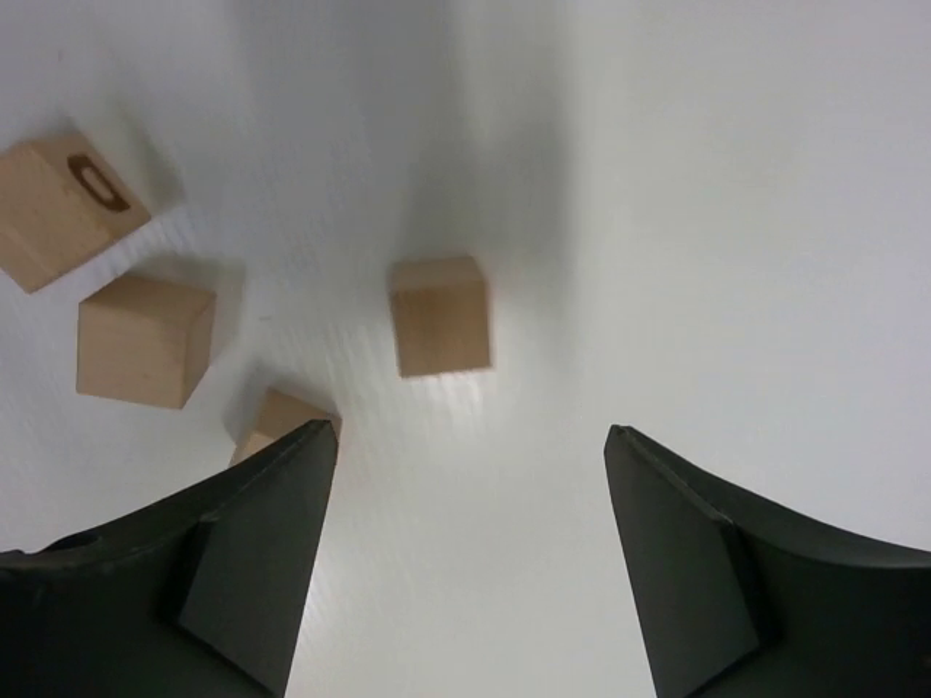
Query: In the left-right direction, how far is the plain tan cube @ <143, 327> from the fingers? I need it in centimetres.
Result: 9.2 cm left
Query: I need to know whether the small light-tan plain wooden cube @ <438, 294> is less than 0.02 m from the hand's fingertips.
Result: no
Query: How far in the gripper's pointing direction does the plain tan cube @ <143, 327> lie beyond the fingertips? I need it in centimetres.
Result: 3.2 cm
